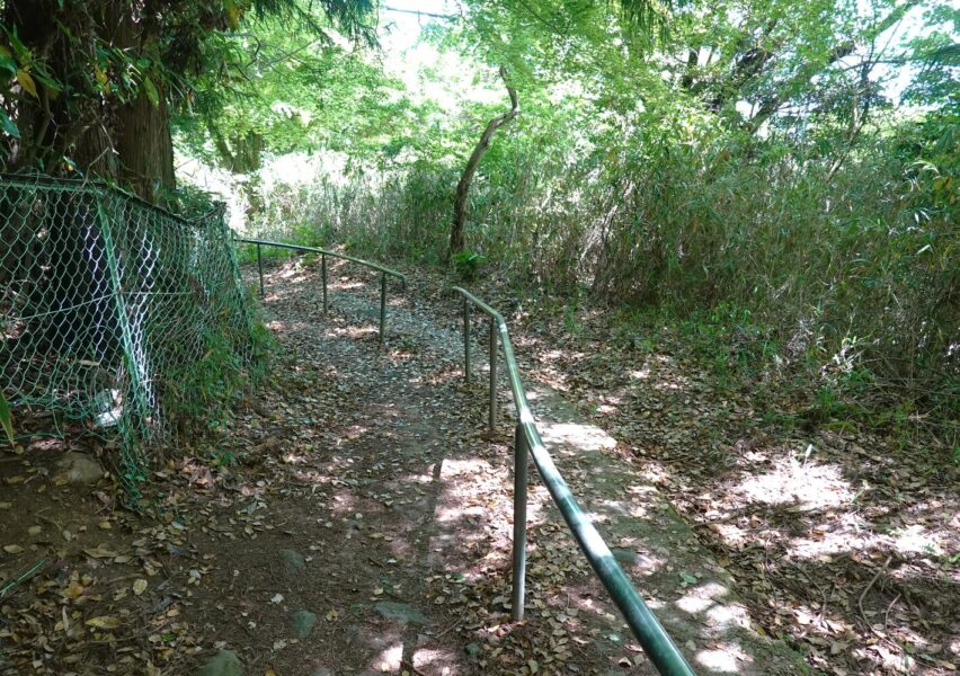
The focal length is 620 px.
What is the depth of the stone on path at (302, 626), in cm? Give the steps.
Endpoints: (303, 609), (303, 638)
Physical size ≈ 13.2 cm
Apparent size = 638 - 609 = 29 px
Depth = focal length · physical size / apparent size = 620 · 13.2 / 29 = 282.2 cm
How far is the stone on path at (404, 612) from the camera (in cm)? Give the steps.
Endpoints: (375, 610), (425, 616)
Physical size ≈ 23.9 cm
Apparent size = √((425 - 375)² + (616 - 610)²) = 50 px
Depth = focal length · physical size / apparent size = 620 · 23.9 / 50 = 296.4 cm
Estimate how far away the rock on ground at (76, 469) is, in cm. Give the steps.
Endpoints: (55, 473), (105, 472)
Physical size ≈ 27.0 cm
Apparent size = √((105 - 55)² + (473 - 472)²) = 50 px
Depth = focal length · physical size / apparent size = 620 · 27.0 / 50 = 334.8 cm
